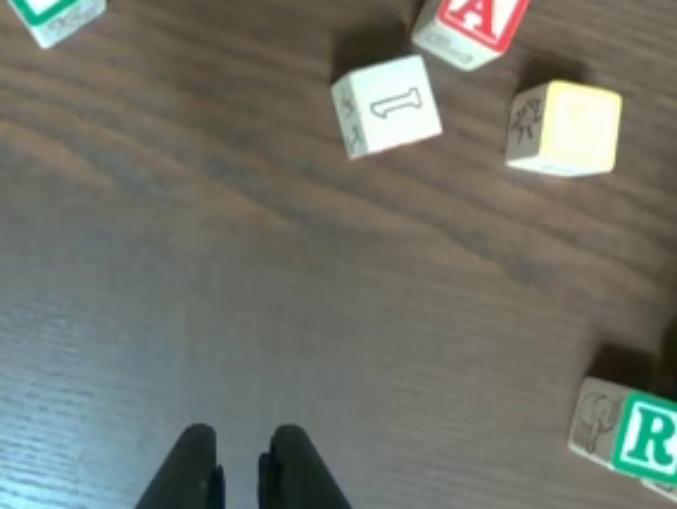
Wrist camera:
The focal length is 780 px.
The distance between the lens and the plain yellow block at (564, 124) is 0.287 meters.
Side to side, the width of the plain yellow block at (564, 124) is about 0.041 meters.
